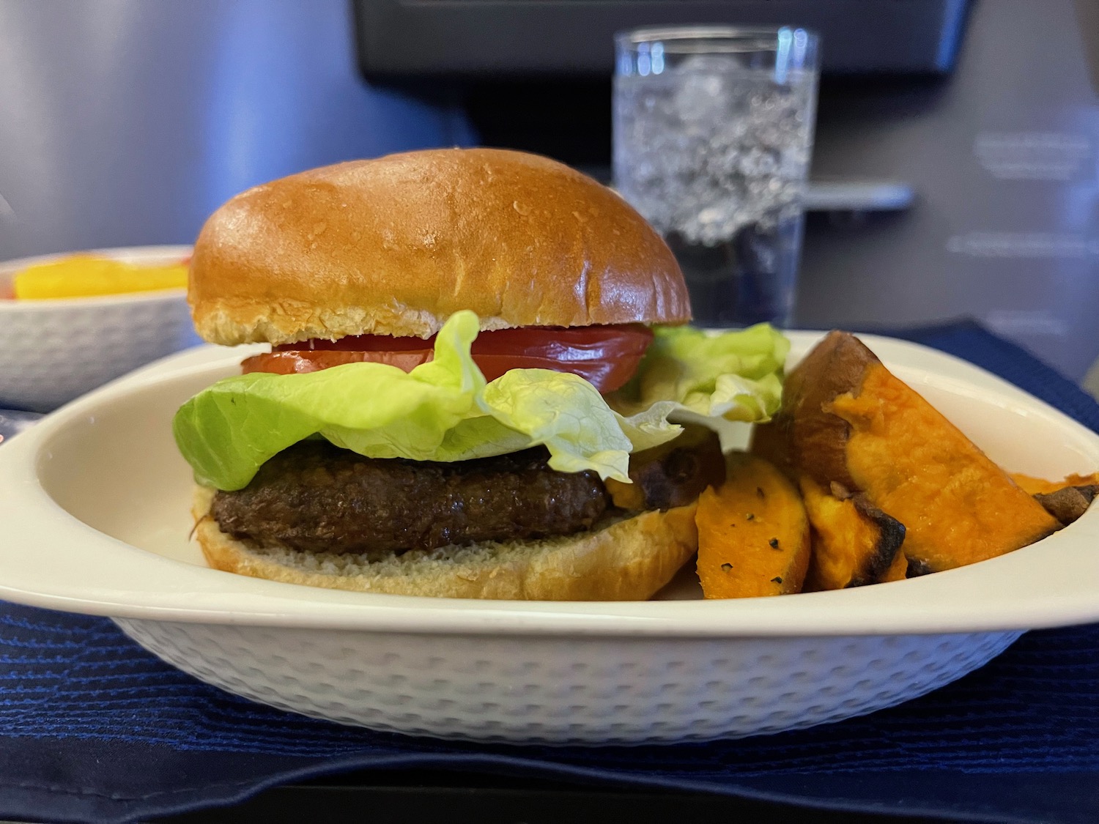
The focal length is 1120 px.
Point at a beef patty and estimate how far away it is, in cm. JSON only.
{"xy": [406, 502], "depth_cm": 21.8}
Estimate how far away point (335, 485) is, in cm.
21.9
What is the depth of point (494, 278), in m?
0.219
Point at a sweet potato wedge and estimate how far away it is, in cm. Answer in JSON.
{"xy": [901, 459], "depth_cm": 21.4}
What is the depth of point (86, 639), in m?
0.228
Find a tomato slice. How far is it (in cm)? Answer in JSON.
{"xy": [489, 353], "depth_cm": 22.7}
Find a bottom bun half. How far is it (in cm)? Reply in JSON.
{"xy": [483, 566], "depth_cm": 22.0}
